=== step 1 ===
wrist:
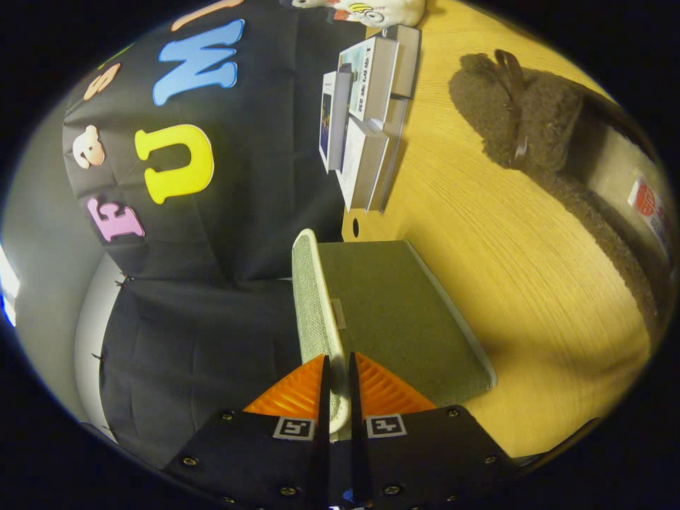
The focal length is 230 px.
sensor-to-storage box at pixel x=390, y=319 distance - 0.21 m
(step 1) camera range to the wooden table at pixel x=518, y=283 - 0.15 m
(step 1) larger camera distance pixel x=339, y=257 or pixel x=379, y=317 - Pixel x=339, y=257
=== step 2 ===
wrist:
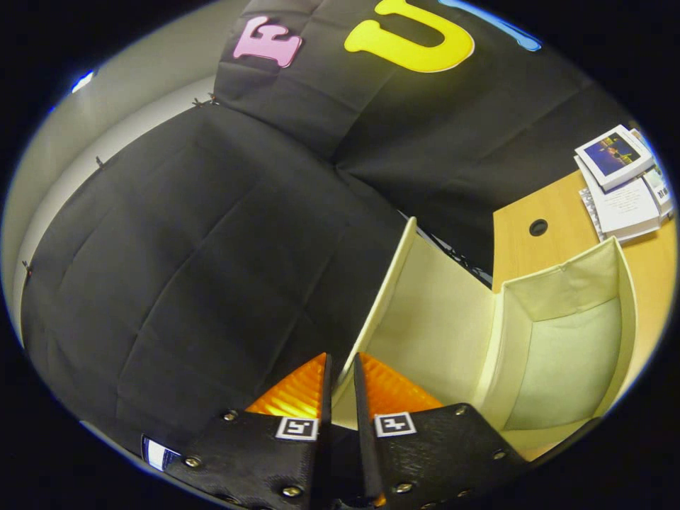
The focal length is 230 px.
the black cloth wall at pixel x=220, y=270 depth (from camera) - 0.60 m
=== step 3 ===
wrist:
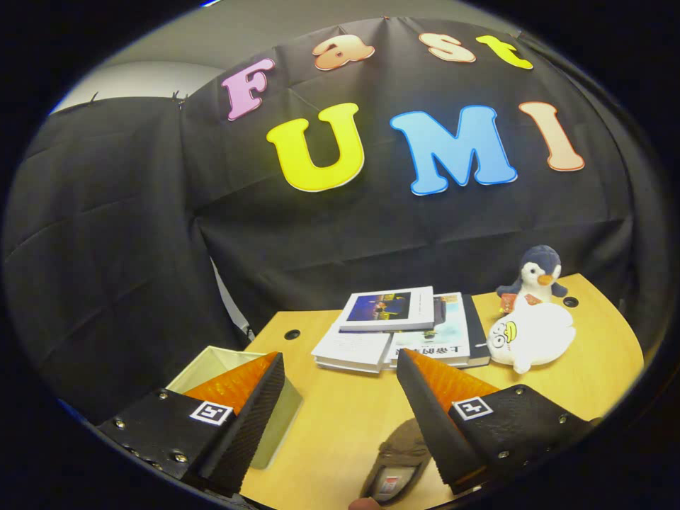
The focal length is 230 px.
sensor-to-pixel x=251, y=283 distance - 0.96 m
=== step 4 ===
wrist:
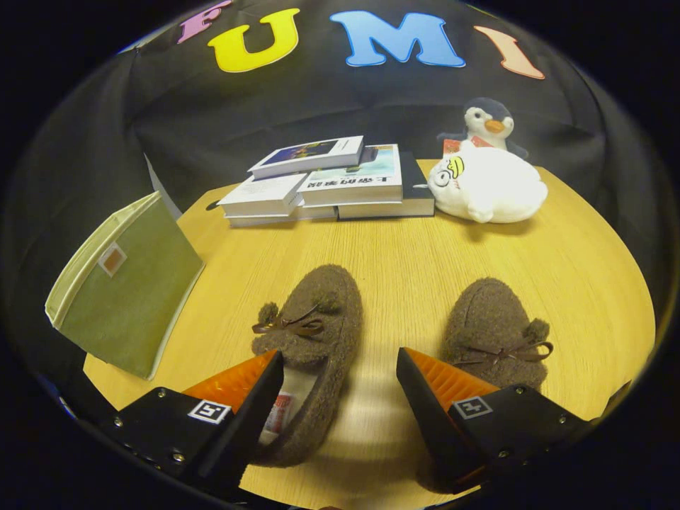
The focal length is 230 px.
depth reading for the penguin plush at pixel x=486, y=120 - 0.29 m
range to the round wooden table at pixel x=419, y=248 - 0.30 m
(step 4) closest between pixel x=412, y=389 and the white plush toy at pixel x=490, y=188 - Pixel x=412, y=389
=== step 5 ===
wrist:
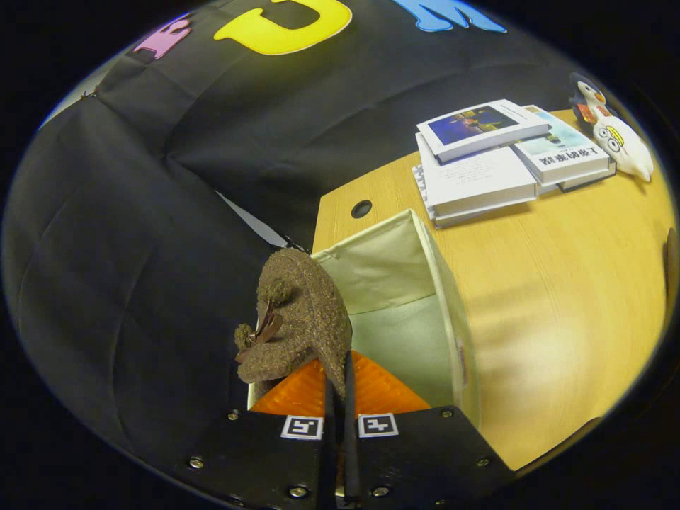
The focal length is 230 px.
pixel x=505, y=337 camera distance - 0.22 m
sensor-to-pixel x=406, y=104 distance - 0.47 m
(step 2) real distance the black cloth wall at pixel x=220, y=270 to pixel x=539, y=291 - 0.72 m
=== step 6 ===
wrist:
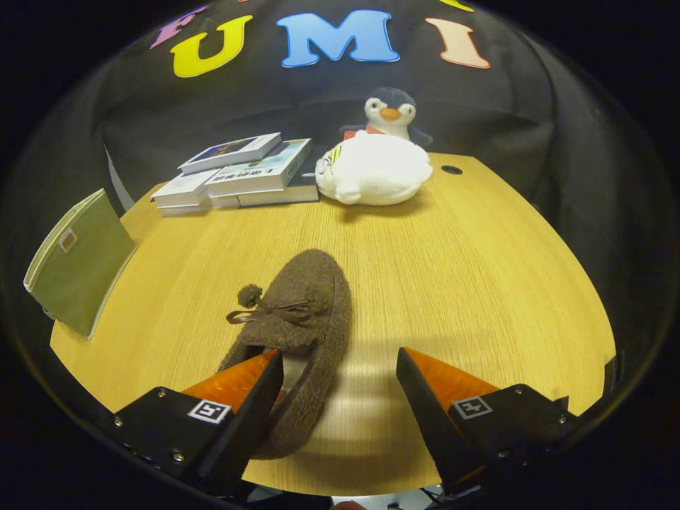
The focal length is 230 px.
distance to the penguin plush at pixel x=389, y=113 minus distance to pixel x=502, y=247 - 0.08 m
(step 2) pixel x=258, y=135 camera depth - 0.78 m
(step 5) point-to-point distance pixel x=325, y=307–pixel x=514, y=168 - 0.34 m
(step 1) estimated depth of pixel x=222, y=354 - 0.78 m
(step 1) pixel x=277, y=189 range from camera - 0.76 m
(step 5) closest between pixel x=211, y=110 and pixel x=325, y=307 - Pixel x=325, y=307
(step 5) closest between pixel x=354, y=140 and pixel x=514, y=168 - Pixel x=514, y=168
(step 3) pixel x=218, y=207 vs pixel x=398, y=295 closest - Pixel x=398, y=295
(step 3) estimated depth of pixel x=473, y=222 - 0.63 m
